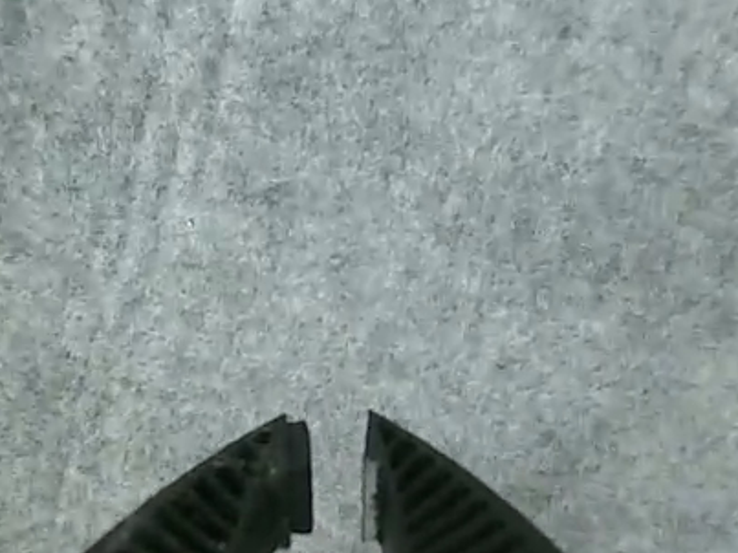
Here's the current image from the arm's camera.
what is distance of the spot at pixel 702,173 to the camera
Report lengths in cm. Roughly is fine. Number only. 20
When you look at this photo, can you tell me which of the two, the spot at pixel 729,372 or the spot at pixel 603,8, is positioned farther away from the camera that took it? spot at pixel 729,372
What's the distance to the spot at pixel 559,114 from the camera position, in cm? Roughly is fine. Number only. 19
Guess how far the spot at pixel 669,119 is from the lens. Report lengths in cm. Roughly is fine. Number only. 20
